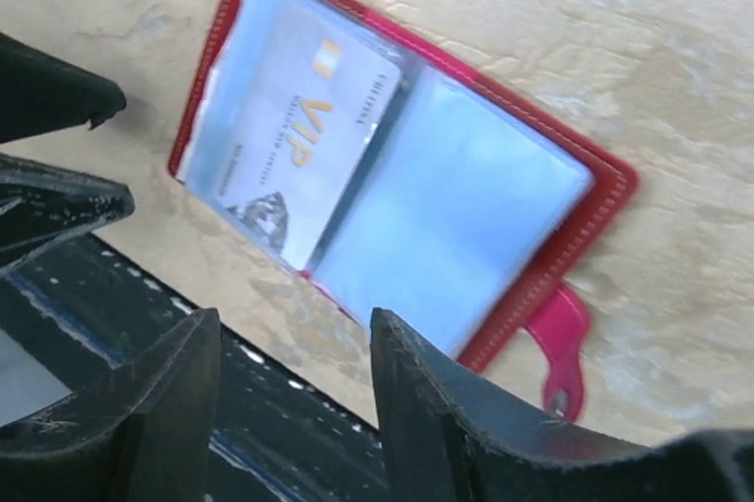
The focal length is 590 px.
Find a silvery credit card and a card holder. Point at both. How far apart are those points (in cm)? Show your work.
Silvery credit card: pixel (321, 93), depth ≈ 20.1 cm
Card holder: pixel (394, 175), depth ≈ 19.6 cm
Gap across the image ≈ 3.8 cm
Depth gap = 20.1 − 19.6 = 0.5 cm
Straight-line distance = √(gap across the image² + depth gap²) = √(3.8² + 0.5²) = 3.8 cm
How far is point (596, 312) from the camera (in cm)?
18.5
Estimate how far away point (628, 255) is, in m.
0.176
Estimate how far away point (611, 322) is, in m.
0.184
